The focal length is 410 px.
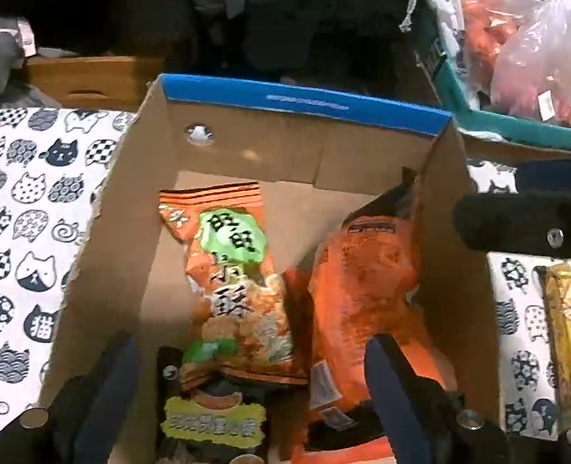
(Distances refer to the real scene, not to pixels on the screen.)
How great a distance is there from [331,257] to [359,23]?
48.3 cm

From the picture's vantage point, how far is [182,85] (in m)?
0.280

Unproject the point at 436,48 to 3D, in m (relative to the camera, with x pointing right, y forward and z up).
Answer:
(0.235, 0.539, 0.277)

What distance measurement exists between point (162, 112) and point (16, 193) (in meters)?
0.195

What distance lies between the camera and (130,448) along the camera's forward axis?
23.9 centimetres

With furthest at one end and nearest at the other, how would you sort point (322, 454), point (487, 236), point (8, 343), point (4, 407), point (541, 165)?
point (8, 343) → point (4, 407) → point (322, 454) → point (541, 165) → point (487, 236)

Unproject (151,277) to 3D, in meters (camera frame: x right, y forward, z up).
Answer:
(-0.107, 0.308, -0.037)

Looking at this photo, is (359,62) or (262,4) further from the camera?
(359,62)

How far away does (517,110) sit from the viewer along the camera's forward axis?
0.475 meters

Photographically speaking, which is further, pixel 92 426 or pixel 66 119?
pixel 66 119

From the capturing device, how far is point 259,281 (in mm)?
273

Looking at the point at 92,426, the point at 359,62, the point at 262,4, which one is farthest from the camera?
the point at 359,62

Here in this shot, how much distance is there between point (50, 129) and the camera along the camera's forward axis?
37.5cm

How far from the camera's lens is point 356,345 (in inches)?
7.42

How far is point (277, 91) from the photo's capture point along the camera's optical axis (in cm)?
27.9

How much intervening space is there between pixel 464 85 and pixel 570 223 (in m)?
0.539

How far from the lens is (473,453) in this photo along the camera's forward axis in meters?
0.065

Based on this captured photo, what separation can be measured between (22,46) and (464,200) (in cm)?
89.1

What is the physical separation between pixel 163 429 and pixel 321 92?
0.253m

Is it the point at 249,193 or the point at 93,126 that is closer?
the point at 249,193

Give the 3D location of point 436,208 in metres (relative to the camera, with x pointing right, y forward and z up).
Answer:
(0.116, 0.294, 0.018)

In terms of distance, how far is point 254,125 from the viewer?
31.1 centimetres

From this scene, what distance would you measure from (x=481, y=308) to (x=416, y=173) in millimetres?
153
